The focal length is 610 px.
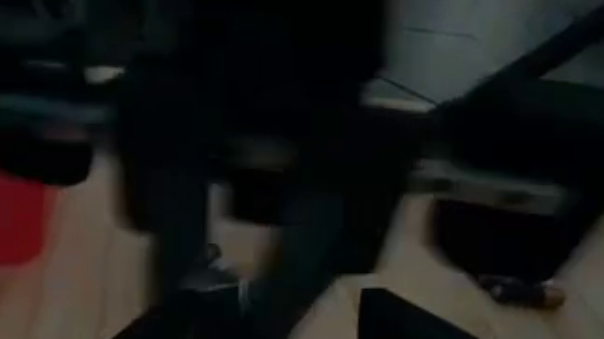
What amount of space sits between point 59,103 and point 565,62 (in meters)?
0.549

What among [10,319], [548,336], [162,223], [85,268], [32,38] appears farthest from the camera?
[548,336]

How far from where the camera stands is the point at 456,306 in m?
0.433

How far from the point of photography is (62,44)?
172mm

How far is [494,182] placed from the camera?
0.174 m

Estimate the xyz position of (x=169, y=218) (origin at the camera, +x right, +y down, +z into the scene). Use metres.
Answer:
(-0.032, 0.012, 0.146)

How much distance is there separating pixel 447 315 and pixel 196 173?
312mm

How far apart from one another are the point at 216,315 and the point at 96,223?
32.8cm

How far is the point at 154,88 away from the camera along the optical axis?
0.529 ft

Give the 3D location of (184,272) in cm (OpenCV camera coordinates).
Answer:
(-2.8, 2.5, 14.1)

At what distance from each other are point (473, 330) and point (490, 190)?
0.874 feet

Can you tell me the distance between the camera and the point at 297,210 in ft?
0.503

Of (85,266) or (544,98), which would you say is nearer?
(544,98)

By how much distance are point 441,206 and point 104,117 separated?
0.105 metres

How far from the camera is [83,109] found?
17.3cm

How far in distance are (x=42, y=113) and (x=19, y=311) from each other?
8.25 inches

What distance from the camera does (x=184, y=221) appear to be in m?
0.147

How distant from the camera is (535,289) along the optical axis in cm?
45.0

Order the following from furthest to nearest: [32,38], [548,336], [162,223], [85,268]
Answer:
[548,336] → [85,268] → [32,38] → [162,223]

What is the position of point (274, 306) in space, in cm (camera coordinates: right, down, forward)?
(-0.7, 3.3, 14.5)

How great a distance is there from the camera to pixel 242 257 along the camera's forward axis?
42.9 cm

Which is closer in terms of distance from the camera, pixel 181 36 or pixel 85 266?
pixel 181 36

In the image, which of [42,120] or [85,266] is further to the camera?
[85,266]
